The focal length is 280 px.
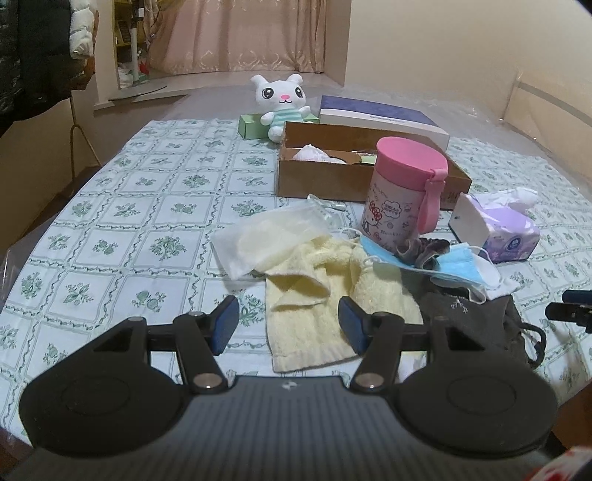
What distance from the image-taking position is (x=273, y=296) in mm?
284

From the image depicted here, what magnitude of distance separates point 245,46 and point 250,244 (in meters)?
2.065

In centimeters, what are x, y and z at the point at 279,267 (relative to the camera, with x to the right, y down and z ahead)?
(-1.1, 3.6, 29.7)

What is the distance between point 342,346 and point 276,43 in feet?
7.221

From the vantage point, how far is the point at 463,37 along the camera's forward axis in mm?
1093

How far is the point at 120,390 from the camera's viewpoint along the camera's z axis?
0.047 metres

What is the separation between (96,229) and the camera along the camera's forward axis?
1.134 ft

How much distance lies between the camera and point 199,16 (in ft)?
5.083

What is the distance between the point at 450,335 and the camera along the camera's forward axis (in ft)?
0.249

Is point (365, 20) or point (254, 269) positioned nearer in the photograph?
point (254, 269)

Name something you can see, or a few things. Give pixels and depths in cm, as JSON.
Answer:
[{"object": "open cardboard box", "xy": [333, 177], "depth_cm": 41.1}, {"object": "pink-lidded cup", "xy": [403, 188], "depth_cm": 28.6}]

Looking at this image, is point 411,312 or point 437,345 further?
point 411,312

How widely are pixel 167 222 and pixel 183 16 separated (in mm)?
2126

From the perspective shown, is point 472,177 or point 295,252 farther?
point 472,177

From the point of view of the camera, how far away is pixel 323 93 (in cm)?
111.6

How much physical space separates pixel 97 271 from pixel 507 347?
474 millimetres

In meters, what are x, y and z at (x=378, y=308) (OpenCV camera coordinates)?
(0.080, 0.065, 0.231)

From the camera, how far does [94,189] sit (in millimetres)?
424
